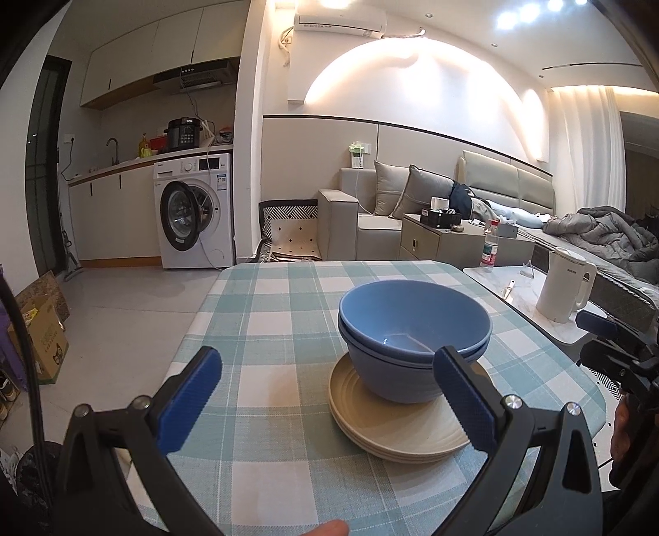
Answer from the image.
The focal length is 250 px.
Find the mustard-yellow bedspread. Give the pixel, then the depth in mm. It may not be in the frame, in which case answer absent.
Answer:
absent
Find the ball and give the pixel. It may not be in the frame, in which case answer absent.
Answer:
absent
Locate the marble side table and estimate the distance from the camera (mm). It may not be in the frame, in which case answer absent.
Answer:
<519, 285>, 839 millimeters
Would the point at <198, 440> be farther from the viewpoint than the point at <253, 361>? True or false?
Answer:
False.
